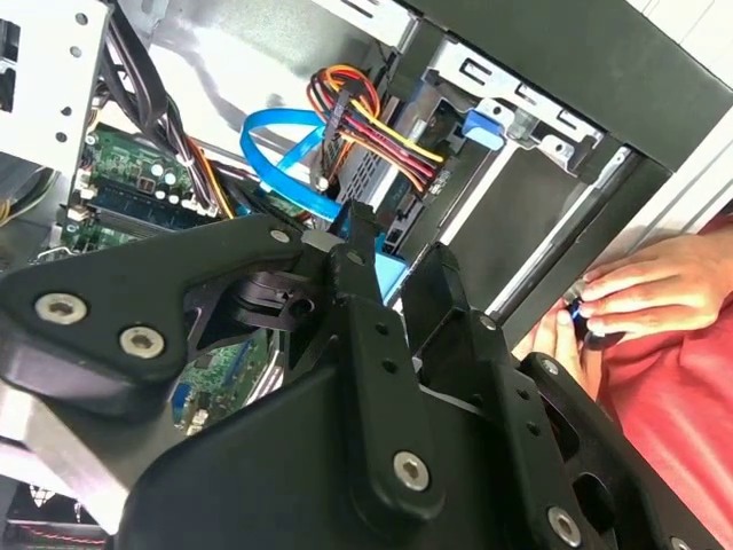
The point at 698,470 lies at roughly 53.4 centimeters from the camera.
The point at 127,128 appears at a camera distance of 30.1 centimeters.
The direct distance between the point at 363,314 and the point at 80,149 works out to 13.5 centimeters.
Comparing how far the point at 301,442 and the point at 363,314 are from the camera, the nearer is the point at 301,442.
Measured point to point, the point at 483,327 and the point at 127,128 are 28.5 centimeters apart.
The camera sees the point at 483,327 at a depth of 11.8 centimeters.
